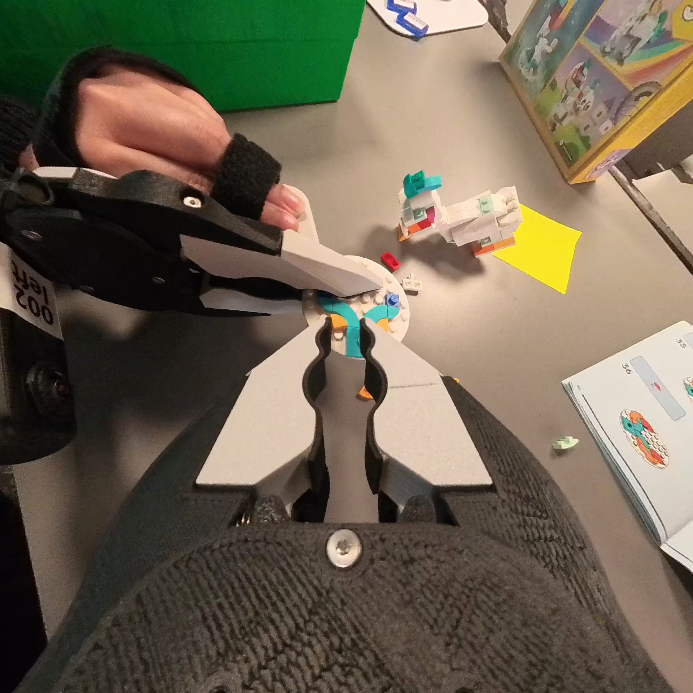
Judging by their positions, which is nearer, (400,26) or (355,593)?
(355,593)

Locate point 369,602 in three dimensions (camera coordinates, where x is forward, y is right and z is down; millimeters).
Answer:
(44, 4, 39)

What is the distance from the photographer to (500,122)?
0.33m

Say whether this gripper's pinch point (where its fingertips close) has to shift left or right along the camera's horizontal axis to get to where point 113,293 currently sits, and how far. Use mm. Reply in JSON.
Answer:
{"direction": "left", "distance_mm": 120}

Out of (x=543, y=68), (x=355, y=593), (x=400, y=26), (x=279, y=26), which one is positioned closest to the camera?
(x=355, y=593)

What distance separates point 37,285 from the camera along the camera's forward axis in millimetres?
127

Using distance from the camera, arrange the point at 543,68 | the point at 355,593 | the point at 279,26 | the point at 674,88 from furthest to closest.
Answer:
the point at 543,68, the point at 674,88, the point at 279,26, the point at 355,593

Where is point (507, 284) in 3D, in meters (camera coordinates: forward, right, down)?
(0.259, 0.143, -0.055)

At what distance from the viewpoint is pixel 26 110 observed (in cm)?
15.2

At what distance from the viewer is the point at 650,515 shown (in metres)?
0.21

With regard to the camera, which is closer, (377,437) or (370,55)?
(377,437)

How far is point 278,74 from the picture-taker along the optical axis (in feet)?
0.79

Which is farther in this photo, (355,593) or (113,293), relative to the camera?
(113,293)

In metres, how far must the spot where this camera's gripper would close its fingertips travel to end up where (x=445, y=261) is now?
0.14

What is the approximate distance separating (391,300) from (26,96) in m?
0.28

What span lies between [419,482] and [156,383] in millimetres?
177

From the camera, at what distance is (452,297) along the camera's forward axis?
24.3cm

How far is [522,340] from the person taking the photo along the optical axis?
24.3cm

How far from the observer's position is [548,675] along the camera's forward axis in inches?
1.48

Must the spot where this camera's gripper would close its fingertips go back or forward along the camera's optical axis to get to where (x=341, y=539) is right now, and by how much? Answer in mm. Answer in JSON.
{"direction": "back", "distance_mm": 101}

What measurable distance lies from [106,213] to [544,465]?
0.29m

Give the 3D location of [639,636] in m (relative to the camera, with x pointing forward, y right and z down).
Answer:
(0.187, 0.189, 0.187)

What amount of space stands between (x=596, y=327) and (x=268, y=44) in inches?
14.07

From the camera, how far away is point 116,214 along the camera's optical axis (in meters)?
0.11

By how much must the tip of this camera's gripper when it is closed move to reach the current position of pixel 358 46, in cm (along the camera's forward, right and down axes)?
(16.7, 1.4, -31.8)

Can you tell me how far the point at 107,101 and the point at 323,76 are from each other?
215mm

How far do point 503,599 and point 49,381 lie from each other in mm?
155
